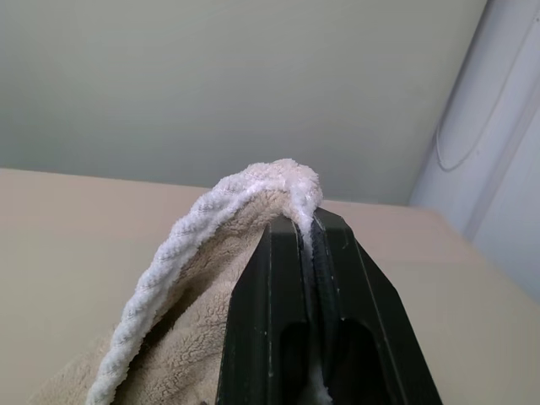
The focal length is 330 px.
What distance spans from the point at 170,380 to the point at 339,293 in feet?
0.19

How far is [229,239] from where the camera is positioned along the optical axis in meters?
0.10

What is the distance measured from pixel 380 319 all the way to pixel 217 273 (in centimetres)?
5.3

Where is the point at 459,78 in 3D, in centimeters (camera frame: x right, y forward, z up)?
(46.2, 78.4, 29.5)

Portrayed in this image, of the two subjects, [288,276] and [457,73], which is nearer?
[288,276]

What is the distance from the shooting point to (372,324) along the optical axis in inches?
2.38

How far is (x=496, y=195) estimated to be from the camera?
2.284ft

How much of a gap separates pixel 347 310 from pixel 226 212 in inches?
1.88

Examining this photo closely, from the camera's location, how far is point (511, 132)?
2.187 feet

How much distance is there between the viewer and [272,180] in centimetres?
9.8

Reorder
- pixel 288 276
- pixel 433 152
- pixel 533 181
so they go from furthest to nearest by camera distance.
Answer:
1. pixel 433 152
2. pixel 533 181
3. pixel 288 276

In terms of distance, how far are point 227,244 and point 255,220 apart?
1.1 centimetres

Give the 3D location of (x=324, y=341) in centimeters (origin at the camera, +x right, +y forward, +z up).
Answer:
(1.2, 6.6, -2.8)

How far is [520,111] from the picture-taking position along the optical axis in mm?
650

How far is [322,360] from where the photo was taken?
2.65 inches

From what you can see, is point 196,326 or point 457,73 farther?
point 457,73

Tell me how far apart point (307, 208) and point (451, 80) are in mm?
903

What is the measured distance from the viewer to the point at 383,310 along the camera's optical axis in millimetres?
63

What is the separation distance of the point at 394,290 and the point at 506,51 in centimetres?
83.5

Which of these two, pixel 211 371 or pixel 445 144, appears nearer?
pixel 211 371

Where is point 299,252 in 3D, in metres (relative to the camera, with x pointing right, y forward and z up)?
(0.007, 0.074, -0.011)

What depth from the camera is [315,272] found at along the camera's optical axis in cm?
7.7

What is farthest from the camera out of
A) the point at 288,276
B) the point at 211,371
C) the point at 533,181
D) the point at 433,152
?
the point at 433,152
